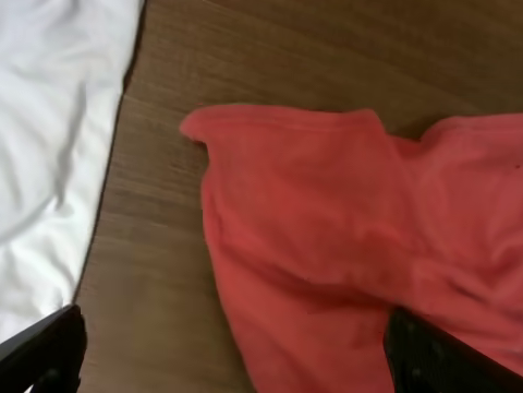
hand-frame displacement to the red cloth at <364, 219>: 8.5 centimeters to the right, 4.5 centimeters down, 13.5 centimeters forward
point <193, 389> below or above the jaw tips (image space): below
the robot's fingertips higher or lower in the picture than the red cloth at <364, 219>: lower
